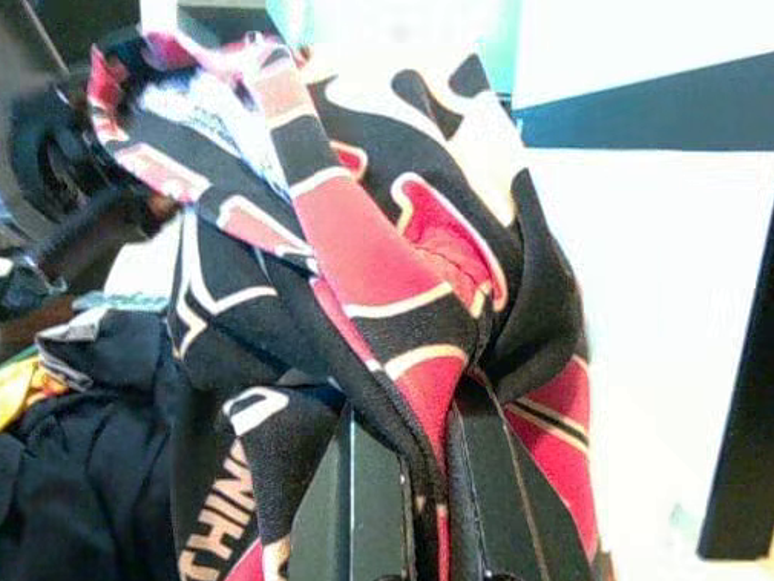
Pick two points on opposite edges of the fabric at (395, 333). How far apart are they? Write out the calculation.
Real span ≈ 7.7 cm
Opposite edges: (184, 366), (579, 306)
Apparent span = √((579 - 184)² + (366 - 306)²) = 400 px
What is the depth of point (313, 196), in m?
0.10
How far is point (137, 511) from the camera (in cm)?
56.9
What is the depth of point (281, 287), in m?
0.11
